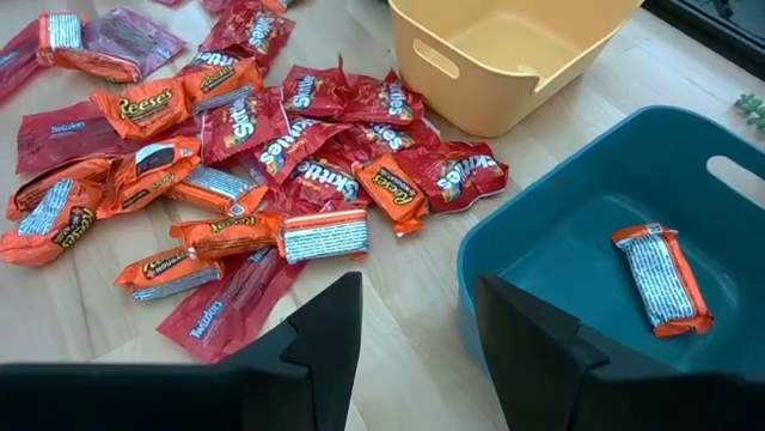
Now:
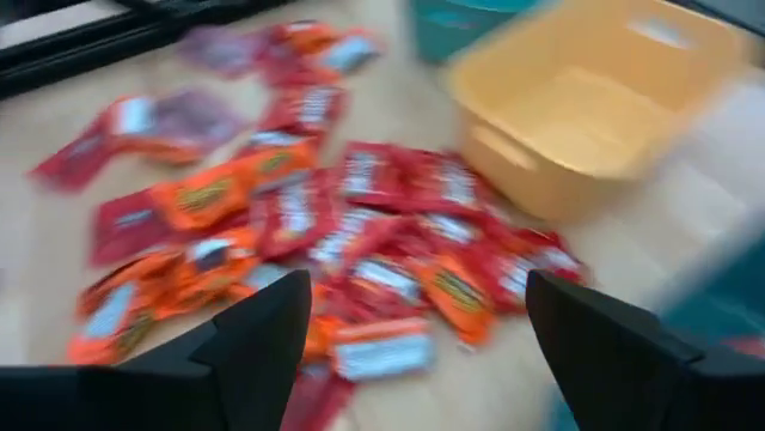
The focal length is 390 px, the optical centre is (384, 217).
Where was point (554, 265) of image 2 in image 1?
[481, 168]
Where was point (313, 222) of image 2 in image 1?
[257, 130]
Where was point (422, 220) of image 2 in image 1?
[362, 130]
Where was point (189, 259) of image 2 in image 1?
[131, 161]
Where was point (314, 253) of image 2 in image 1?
[258, 157]
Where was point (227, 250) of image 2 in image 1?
[172, 151]
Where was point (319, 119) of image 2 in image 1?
[263, 43]
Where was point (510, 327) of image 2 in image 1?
[441, 220]
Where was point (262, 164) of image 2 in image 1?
[206, 80]
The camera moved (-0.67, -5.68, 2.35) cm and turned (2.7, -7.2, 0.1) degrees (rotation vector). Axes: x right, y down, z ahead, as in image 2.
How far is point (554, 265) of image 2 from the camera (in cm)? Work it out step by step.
In image 1: (481, 168)
Lens distortion: small
Corrected for the turn = (481, 168) rotated by (-2.7, 7.2, -0.1) degrees = (534, 185)
Shift in y = 185 − 265 = -80 px
Pixels from centre = 185 − 217 = -32 px
Depth = (focal length × move down − pixels from centre × move ahead) / shift = (390 × (-5.68) − (-32) × 2.35) / (-80) = (-2215.2 − (-75.2)) / (-80) = -2140 / (-80) = 26.8 cm
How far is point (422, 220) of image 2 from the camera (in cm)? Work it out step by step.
In image 1: (362, 130)
Lens distortion: small
Corrected for the turn = (362, 130) rotated by (-2.7, 7.2, -0.1) degrees = (411, 149)
Shift in y = 149 − 220 = -71 px
Pixels from centre = 149 − 217 = -68 px
Depth = (focal length × move down − pixels from centre × move ahead) / shift = (390 × (-5.68) − (-68) × 2.35) / (-71) = (-2215.2 − (-159.8)) / (-71) = -2055.4 / (-71) = 28.9 cm
